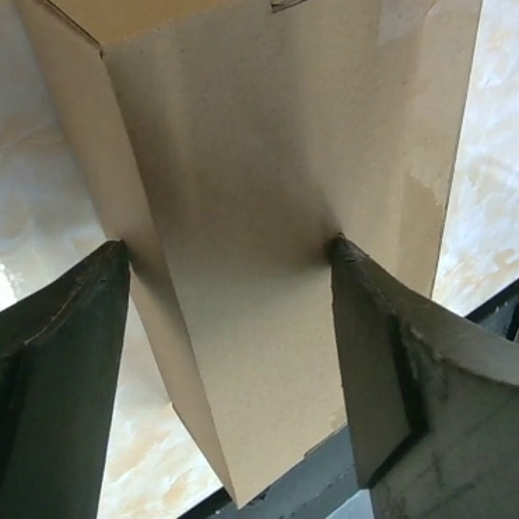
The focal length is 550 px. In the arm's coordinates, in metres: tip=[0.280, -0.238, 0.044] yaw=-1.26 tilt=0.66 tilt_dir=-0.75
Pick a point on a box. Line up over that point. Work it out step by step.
Box: pixel (253, 60)
Where the gripper would land: (229, 254)
Gap right in the image ≈ -0.008 m (measured parallel to the ground, though from here the point appears right of the landing spot)
Gap up in the image ≈ 0.063 m
Image right, in the arm's axes = (cos(yaw), sin(yaw)) = (cos(-1.26), sin(-1.26)) = (0.306, -0.952)
Image up, in the arm's axes = (-sin(yaw), cos(yaw)) = (0.952, 0.306)
Move = gap right × image right + gap up × image up = -0.008 × (0.306, -0.952) + 0.063 × (0.952, 0.306) = (0.058, 0.027) m
Goal = tip + move = (0.280, -0.238) + (0.058, 0.027) = (0.338, -0.211) m
Distance to move = √(0.058² + 0.027²) = 0.064 m
Lined up before the move (within 0.02 m)? 0.064 ≥ 0.02, so no
